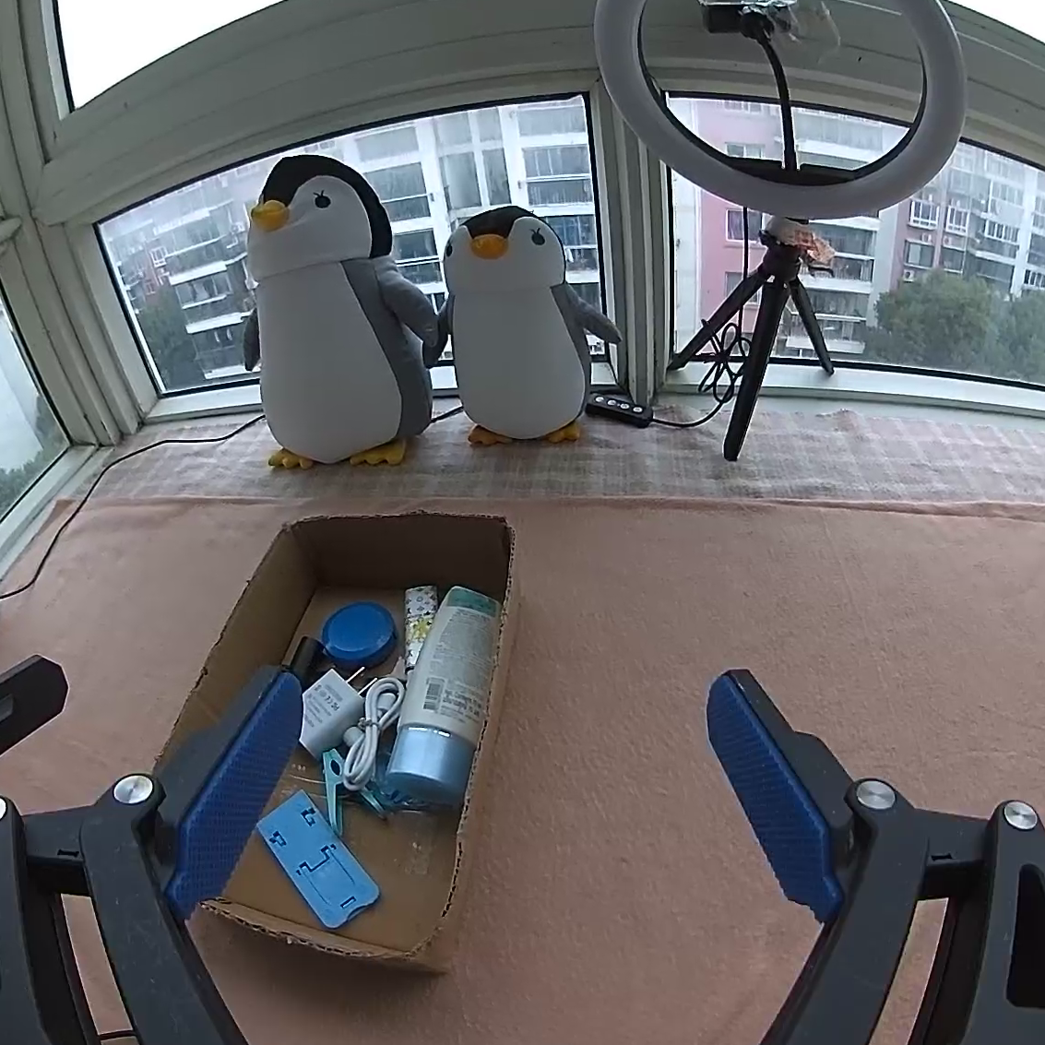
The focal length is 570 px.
> To keep a napkin apart from the blue cap at column 359, row 636, which side of the photo, right or left, should it be placed on?
Right.
> If someone blew on the cardboard box at column 317, row 566 from the side facing away from the middle of the photo, which way would it drift in the image, right or left?
Right.
> If the image were mistakenly rotated a full 360 degrees, which side of centre would the blue cap at column 359, row 636 land on, right or left?
Left.
